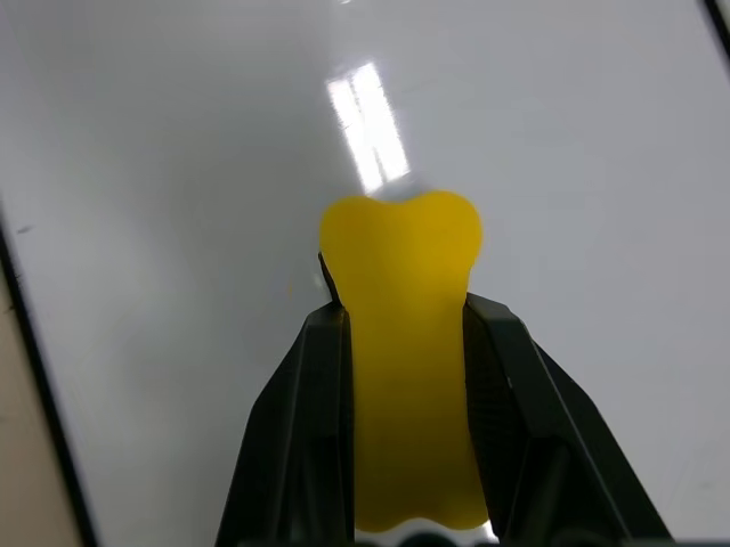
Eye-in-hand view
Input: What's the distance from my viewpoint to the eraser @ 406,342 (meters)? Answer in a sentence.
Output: Seen from the camera, the eraser @ 406,342 lies at a depth of 0.087 m.
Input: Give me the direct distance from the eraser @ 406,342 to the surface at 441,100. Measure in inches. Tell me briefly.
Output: Straight-line distance, the eraser @ 406,342 to the surface at 441,100: 2.9 in.
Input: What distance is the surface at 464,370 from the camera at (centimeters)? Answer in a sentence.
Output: In camera coordinates, the surface at 464,370 has a depth of 8.6 cm.
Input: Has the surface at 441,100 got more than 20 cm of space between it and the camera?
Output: No
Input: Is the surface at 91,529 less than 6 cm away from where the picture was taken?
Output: No
